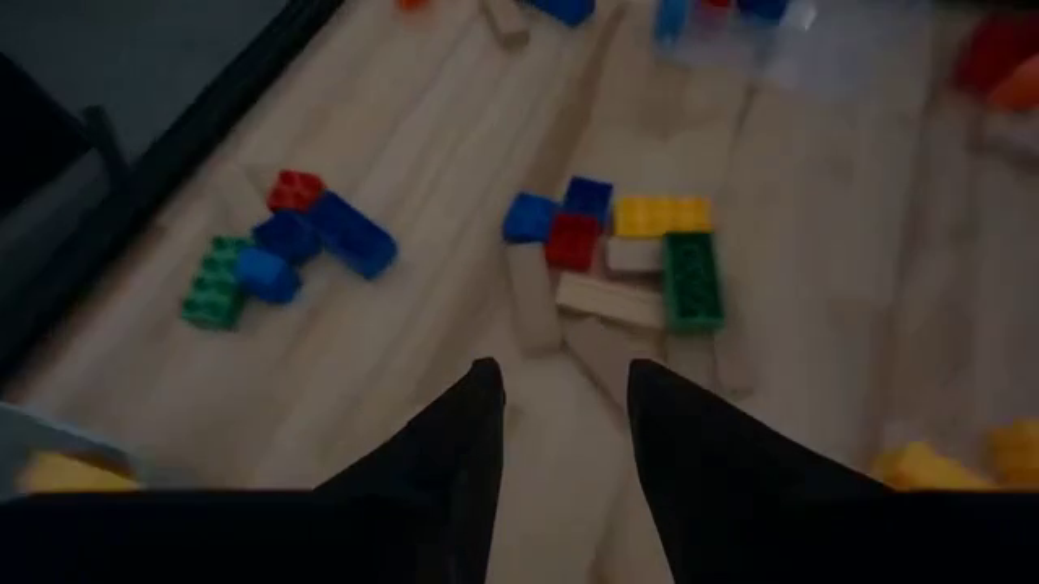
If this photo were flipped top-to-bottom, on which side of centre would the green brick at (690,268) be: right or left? Right
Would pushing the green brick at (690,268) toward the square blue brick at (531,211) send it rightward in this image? No
